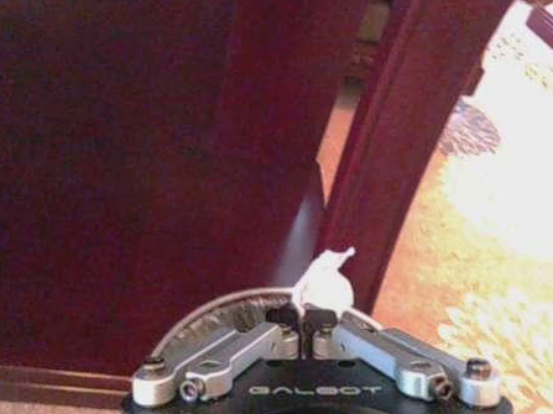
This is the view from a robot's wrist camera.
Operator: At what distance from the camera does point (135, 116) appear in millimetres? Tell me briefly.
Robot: The camera is separated from point (135, 116) by 753 mm.
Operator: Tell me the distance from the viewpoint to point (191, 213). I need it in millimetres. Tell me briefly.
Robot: Point (191, 213) lies at roughly 740 mm from the camera.
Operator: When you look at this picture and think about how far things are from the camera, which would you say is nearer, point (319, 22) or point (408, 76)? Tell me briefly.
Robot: Checking point (319, 22) against point (408, 76), the one with less depth is point (408, 76).
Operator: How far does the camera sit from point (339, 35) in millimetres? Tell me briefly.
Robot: The camera is separated from point (339, 35) by 708 mm.
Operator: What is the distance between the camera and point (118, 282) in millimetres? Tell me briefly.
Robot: The distance from the camera to point (118, 282) is 629 mm.
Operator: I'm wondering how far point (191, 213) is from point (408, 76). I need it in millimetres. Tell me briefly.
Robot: Measured in 3D, the distance from point (408, 76) to point (191, 213) is 447 mm.
